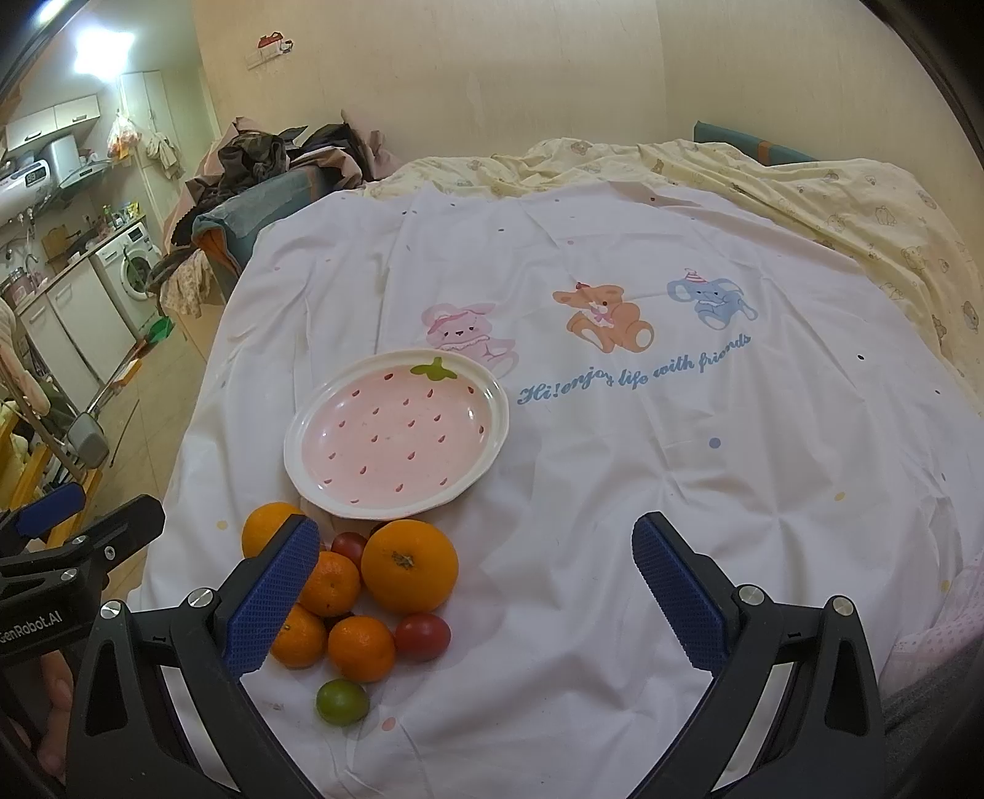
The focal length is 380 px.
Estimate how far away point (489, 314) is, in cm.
43.7
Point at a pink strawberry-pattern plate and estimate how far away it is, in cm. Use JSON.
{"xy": [404, 428], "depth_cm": 34.3}
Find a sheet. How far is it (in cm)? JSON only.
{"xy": [746, 389], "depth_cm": 29.3}
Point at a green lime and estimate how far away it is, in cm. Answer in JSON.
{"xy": [343, 700], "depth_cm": 15.7}
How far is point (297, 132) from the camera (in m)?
1.02
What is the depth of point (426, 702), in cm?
16.3
